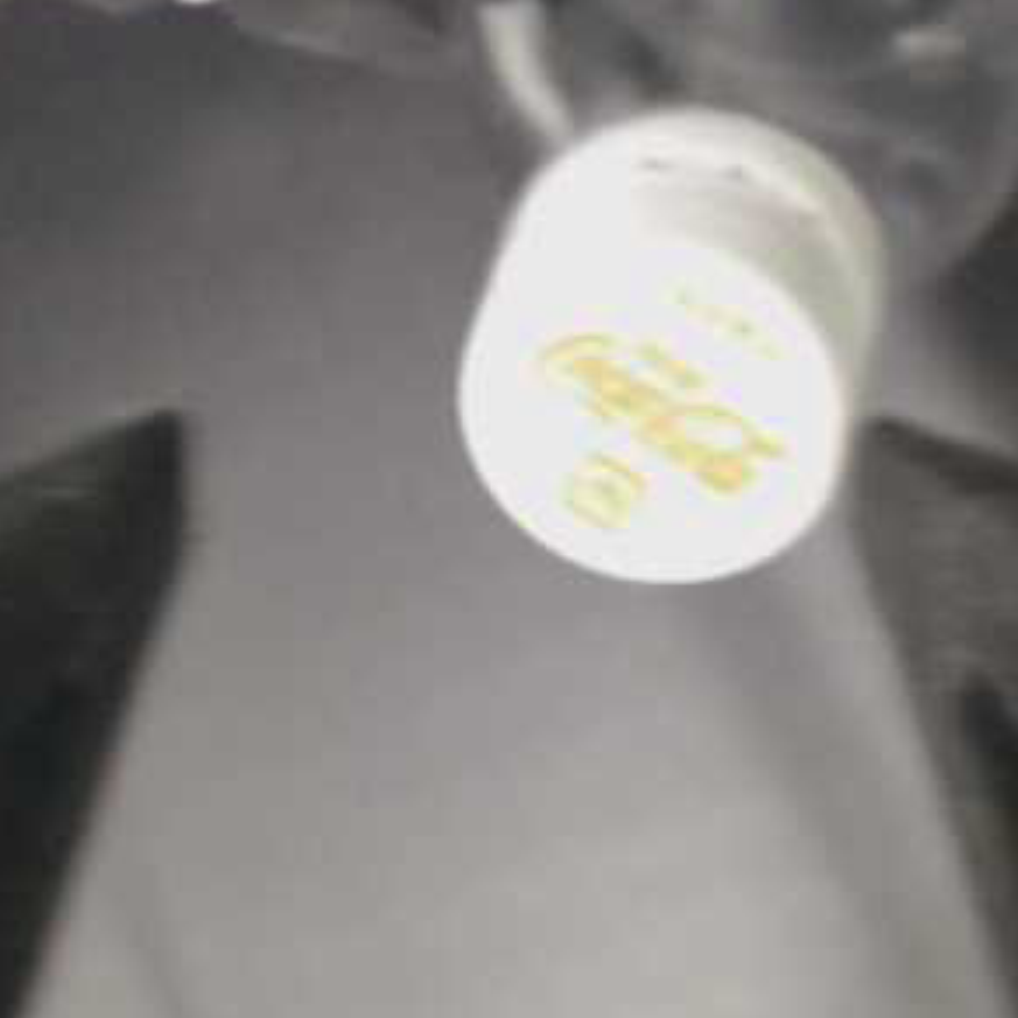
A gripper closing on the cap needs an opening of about 31 millimetres.
